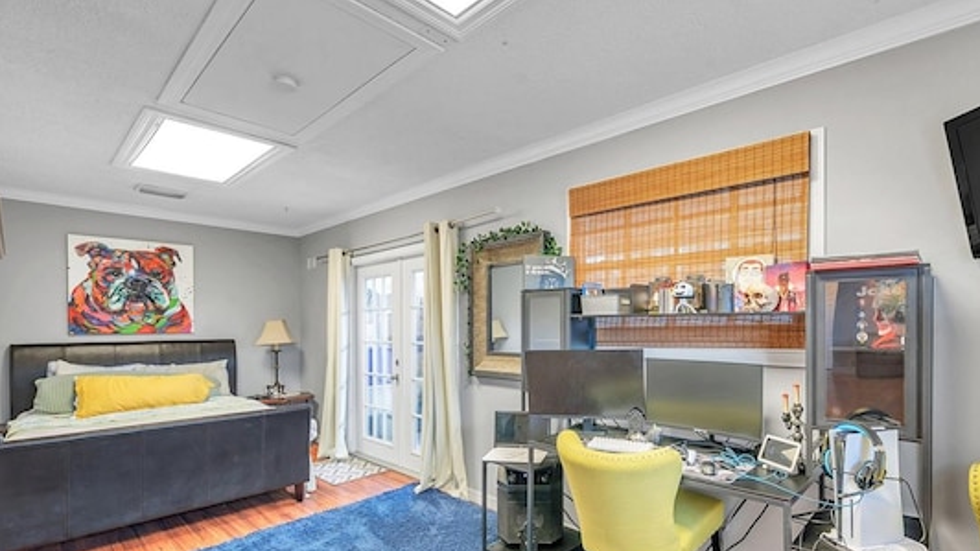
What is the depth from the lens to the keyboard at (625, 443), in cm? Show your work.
Opposite edges: (586, 442), (655, 448)
Actual span across the view ≈ 33.0 cm
Apparent span = √((655 − 586)² + (448 − 442)²) = 69 px
Focal length ≈ 490 px
Depth = focal length × actual span / apparent span = 490 × 33.0 / 69 = 234.3 cm
